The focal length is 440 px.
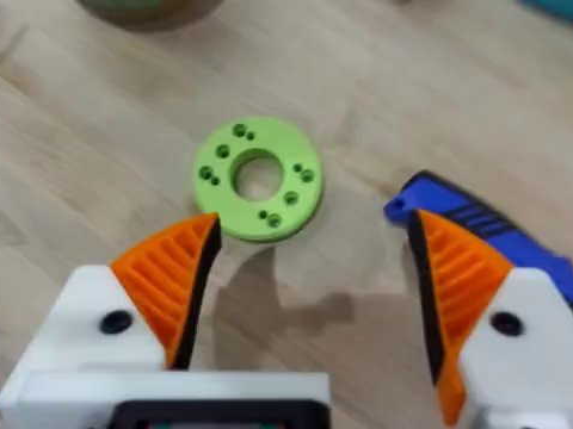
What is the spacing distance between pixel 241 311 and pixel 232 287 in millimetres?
17

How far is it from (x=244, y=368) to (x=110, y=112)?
21.2 centimetres

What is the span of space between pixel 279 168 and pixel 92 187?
0.136 metres

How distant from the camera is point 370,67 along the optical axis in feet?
1.095

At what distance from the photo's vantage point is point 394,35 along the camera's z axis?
33.9 cm

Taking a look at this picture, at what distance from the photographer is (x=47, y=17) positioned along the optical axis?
0.352 meters

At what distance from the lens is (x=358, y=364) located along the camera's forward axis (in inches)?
11.25

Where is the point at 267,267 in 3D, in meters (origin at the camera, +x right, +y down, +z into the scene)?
(-0.013, 0.037, 0.303)

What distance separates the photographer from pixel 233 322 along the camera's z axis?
0.972 feet

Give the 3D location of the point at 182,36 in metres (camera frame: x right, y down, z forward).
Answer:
(-0.082, -0.141, 0.345)

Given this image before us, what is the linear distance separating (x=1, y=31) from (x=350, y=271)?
0.330 m

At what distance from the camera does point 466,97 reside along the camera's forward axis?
12.79 inches

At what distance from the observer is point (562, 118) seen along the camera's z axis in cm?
31.8

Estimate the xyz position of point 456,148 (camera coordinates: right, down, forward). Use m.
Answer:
(0.125, -0.049, 0.316)

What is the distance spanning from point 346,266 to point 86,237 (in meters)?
0.184

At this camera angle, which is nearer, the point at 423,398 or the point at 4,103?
the point at 423,398

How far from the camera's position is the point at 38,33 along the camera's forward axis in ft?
1.147

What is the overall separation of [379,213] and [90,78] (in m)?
0.243

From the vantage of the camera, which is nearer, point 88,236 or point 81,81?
point 88,236

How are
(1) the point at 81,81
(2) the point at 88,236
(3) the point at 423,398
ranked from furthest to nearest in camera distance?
(1) the point at 81,81 → (2) the point at 88,236 → (3) the point at 423,398

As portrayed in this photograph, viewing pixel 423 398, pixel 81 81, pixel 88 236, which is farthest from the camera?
pixel 81 81

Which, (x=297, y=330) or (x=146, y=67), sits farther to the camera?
(x=146, y=67)

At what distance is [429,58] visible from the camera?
0.334m
